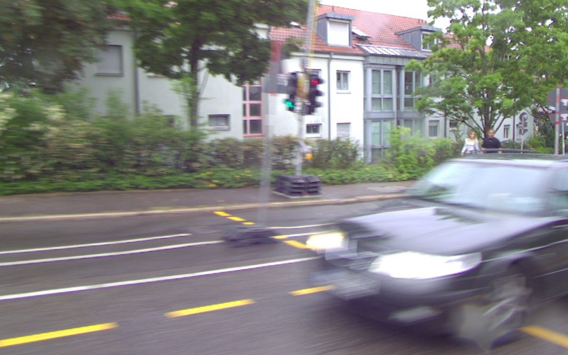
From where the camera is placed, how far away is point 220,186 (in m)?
12.2

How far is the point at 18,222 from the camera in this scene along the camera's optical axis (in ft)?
25.9

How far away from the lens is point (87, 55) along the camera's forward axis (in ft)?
35.1

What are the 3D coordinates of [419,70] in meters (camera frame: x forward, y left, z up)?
(22.77, -6.74, 5.14)

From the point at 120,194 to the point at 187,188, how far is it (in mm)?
1755

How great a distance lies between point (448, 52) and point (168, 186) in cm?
1639

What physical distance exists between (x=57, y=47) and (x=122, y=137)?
2644 mm

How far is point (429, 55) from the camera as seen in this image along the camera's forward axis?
77.0ft

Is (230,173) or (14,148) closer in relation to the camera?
(14,148)

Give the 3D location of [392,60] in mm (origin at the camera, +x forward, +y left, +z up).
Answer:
(25736, -6099, 6345)

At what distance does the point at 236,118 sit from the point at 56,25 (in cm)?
1061

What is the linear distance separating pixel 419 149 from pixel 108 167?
453 inches

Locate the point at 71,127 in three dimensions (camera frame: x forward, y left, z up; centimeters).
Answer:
(1007, 470, 107)

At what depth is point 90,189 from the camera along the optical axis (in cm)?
1046

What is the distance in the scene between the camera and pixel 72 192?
33.9 ft

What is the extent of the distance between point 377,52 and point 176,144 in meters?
16.4

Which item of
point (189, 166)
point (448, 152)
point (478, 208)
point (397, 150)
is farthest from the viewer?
point (448, 152)

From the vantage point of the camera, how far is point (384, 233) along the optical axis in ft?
15.4

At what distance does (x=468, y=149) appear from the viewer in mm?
17463

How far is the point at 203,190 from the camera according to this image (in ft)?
38.3

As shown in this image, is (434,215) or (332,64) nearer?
(434,215)

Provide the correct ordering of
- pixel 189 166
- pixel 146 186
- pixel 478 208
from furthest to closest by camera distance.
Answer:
pixel 189 166 > pixel 146 186 > pixel 478 208

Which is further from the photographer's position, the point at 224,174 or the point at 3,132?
the point at 224,174
